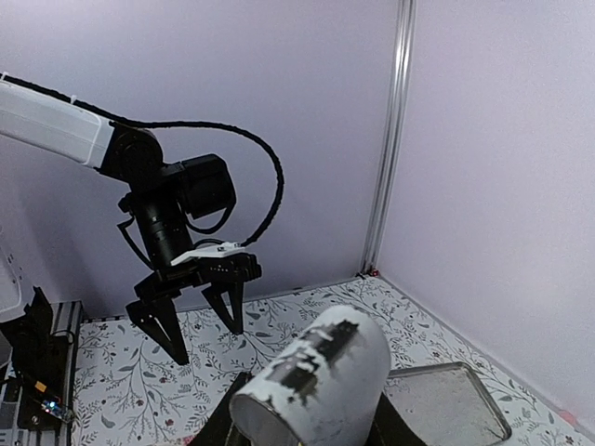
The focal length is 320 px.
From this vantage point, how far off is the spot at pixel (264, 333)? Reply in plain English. Relative to the camera, the spot at pixel (264, 333) sits at a depth of 22.1 in.
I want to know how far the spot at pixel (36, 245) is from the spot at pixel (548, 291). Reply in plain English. The distance separating the spot at pixel (36, 245) and the spot at pixel (548, 291) is roughly 37.6 in.
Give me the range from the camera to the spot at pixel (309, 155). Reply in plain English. From the lens, the spot at pixel (309, 155) is about 26.6 in away.
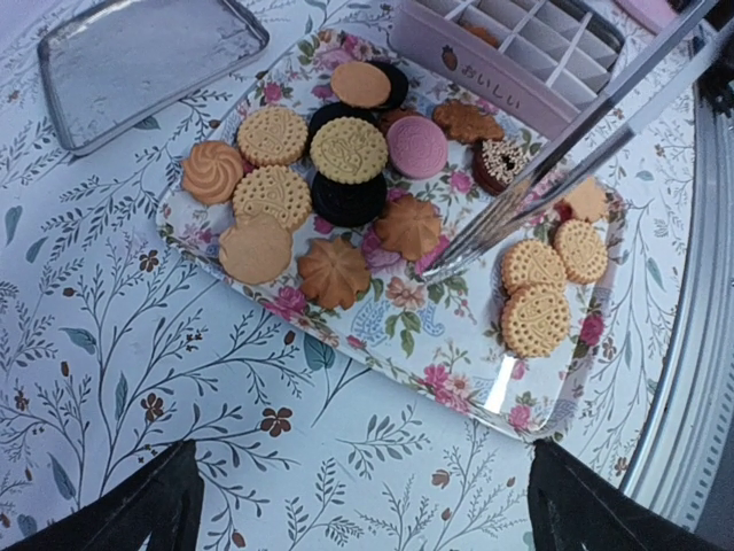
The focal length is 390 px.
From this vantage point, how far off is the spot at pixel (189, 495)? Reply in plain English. Relative to the camera, the spot at pixel (189, 495) sits at a depth of 3.3 in.
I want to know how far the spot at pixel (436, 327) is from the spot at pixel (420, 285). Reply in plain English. The distance separating the spot at pixel (436, 327) and the spot at pixel (420, 285) is roughly 1.1 in.
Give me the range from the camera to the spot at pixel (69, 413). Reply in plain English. From the lens, the spot at pixel (69, 413) is about 7.4 in away.
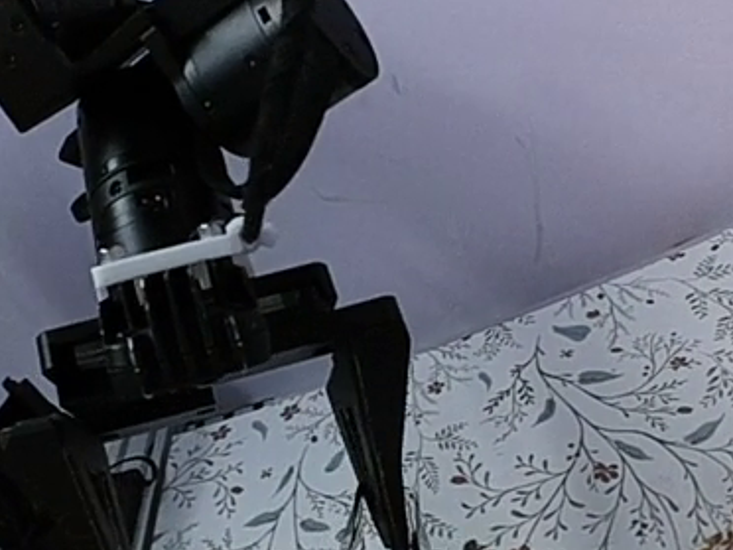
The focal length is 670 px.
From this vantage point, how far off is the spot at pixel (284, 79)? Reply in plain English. Relative to the camera, the spot at pixel (284, 79) sits at a depth of 5.4 in.
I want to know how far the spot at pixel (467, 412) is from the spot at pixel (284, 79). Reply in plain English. The distance separating the spot at pixel (467, 412) and the spot at pixel (284, 79) is roughly 14.6 in.
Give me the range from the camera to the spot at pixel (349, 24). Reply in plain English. From the lens, the spot at pixel (349, 24) is about 9.1 in away.
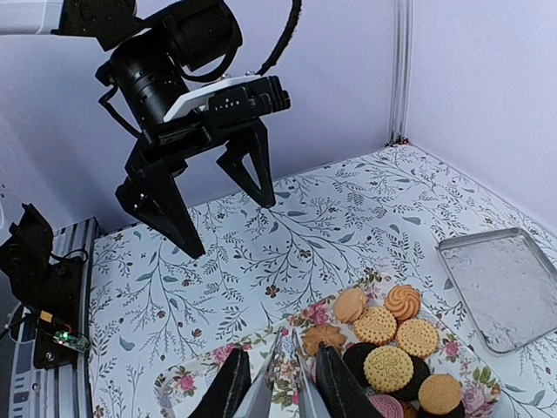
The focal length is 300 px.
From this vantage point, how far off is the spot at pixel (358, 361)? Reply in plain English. Relative to the camera, the spot at pixel (358, 361) sits at a depth of 9.9 in.
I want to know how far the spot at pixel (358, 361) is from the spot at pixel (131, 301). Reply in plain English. The distance separating the spot at pixel (358, 361) and the spot at pixel (131, 301) is roughly 11.4 in.
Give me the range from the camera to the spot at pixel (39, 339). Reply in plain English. From the lens, the spot at pixel (39, 339) is about 10.6 in away.
